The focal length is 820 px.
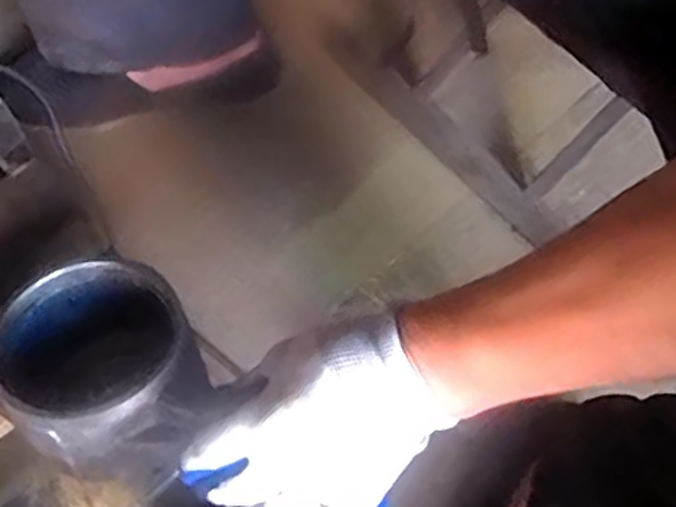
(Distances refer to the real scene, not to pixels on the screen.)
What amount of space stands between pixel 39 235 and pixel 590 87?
0.514 meters

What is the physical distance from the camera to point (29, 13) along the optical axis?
603 millimetres

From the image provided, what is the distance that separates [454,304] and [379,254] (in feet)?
1.077

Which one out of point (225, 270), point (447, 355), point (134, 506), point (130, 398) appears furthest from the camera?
point (225, 270)

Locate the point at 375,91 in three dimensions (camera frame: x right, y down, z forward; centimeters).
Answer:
(3.5, -15.4, 78.0)

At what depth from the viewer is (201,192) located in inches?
29.35

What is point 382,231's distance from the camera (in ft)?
2.396

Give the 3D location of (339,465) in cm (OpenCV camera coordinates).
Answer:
(0.1, 10.4, 40.2)

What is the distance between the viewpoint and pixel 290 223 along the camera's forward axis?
73.7cm

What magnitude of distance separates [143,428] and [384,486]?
0.139 m

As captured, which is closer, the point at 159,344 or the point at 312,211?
the point at 159,344

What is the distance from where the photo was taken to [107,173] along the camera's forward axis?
2.407 feet

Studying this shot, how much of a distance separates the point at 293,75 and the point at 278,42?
37 mm

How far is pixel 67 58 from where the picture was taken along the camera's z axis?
24.94 inches

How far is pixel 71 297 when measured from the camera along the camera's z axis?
0.511 m

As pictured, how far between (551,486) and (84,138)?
1.605 ft

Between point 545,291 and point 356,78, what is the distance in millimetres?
475

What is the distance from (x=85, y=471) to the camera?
1.591 ft

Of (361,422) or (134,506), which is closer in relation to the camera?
(361,422)

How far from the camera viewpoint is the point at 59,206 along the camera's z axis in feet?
2.030

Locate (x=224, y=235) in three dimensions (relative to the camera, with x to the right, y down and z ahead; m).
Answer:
(-0.102, -0.016, 0.731)

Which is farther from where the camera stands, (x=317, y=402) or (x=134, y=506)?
(x=134, y=506)

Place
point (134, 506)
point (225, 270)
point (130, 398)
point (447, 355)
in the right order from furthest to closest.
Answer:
point (225, 270)
point (134, 506)
point (130, 398)
point (447, 355)
